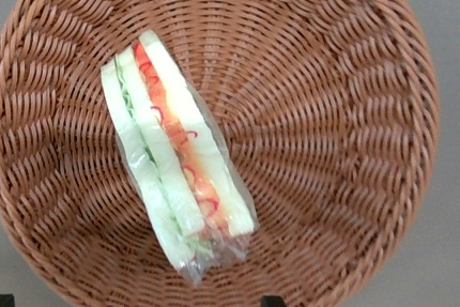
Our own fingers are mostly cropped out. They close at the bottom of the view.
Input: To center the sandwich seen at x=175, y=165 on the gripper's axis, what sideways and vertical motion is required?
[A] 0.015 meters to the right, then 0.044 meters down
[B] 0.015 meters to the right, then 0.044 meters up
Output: [B] 0.015 meters to the right, then 0.044 meters up
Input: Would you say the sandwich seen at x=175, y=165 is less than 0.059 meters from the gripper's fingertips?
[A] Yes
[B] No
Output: [B] No
